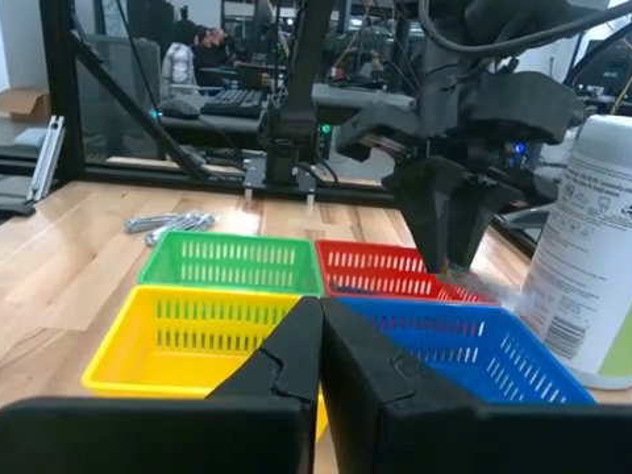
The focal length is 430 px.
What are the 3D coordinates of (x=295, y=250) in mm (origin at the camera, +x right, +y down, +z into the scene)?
(-22, 14, 442)

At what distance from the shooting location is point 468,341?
0.368 m

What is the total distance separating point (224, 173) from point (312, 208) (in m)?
0.190

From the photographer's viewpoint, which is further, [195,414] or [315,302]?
[315,302]

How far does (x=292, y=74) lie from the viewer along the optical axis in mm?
641

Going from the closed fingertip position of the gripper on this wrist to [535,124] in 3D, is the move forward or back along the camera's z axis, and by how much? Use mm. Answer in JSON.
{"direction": "forward", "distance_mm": 166}

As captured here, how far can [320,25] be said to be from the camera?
1.976 feet

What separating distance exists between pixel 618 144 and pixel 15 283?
53.8cm

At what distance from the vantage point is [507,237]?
27.50 inches

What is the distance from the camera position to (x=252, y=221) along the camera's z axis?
63.6 centimetres

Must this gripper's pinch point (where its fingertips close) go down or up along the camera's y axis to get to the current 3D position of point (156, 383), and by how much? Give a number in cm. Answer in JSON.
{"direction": "down", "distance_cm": 9.0}

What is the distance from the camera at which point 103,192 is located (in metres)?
0.674

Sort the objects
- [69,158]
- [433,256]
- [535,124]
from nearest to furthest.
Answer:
[535,124] < [433,256] < [69,158]

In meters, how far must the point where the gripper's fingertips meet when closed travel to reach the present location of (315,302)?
0.010

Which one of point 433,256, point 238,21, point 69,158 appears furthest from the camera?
point 238,21

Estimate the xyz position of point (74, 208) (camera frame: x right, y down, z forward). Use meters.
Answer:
(-0.353, -0.041, 0.595)

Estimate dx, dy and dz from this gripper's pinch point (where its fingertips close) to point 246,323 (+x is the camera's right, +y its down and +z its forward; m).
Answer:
(-0.058, 0.050, 0.229)

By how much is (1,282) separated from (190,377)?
0.243 meters

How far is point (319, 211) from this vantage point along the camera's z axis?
0.717 meters

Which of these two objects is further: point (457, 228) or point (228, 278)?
point (228, 278)

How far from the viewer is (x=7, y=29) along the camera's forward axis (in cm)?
409.0

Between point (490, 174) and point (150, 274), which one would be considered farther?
point (150, 274)

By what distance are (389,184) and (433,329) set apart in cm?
12.8

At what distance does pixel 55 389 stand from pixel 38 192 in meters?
0.442

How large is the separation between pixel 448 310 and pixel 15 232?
20.17 inches

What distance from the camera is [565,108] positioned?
285mm

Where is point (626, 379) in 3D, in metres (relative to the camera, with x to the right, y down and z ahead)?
(0.257, 0.119, 0.370)
